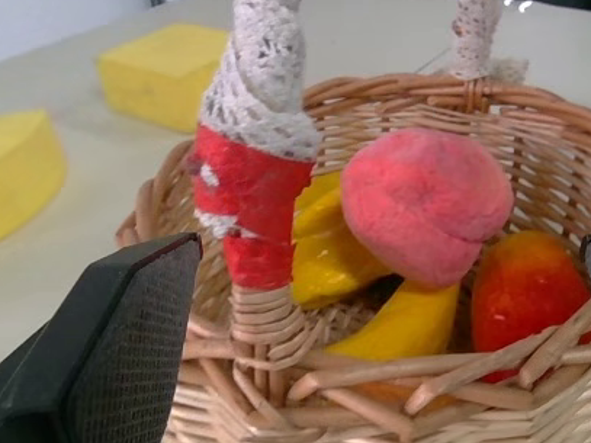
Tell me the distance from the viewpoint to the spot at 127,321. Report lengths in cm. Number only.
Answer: 7.4
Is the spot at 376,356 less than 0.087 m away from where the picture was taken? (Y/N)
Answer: N
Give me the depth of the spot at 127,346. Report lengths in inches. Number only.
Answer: 2.9
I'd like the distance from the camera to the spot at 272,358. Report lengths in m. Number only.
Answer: 0.133
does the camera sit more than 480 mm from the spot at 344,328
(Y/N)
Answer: N
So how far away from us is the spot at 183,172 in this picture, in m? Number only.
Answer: 0.249
